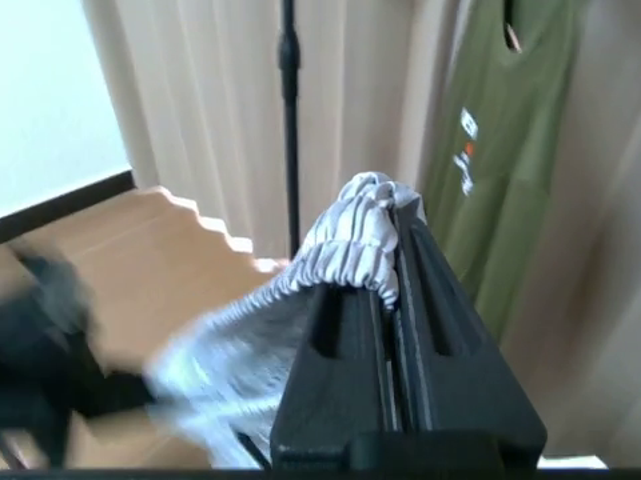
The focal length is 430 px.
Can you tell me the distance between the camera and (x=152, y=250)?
1.454m

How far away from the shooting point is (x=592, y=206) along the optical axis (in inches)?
24.97

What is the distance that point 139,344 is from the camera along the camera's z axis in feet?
3.862

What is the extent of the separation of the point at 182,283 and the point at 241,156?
0.489 meters

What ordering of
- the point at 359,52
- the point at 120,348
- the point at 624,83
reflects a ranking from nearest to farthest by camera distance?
the point at 624,83
the point at 359,52
the point at 120,348

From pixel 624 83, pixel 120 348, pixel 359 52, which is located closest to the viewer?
pixel 624 83

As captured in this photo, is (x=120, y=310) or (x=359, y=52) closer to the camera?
(x=359, y=52)

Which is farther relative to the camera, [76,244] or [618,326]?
[76,244]

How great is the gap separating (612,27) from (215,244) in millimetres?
1220

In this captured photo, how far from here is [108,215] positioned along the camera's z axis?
63.23 inches

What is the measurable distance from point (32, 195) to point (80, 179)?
17.0cm

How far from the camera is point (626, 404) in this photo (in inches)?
31.08

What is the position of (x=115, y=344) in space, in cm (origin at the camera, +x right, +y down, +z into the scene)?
(-54.3, 28.0, 118.6)

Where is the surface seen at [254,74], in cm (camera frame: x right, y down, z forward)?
(-13.5, -34.6, 91.3)

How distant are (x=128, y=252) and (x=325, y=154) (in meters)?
0.869

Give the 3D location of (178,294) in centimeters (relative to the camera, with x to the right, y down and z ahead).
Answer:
(-41.4, 16.0, 130.6)

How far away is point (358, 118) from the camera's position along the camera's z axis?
81.0 centimetres

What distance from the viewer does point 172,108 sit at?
3.705 feet

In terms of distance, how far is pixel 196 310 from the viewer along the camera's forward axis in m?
1.260

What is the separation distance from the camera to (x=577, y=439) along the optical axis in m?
0.920

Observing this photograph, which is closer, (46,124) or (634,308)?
(634,308)

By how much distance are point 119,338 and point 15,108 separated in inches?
34.22

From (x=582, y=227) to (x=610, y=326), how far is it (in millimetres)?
203
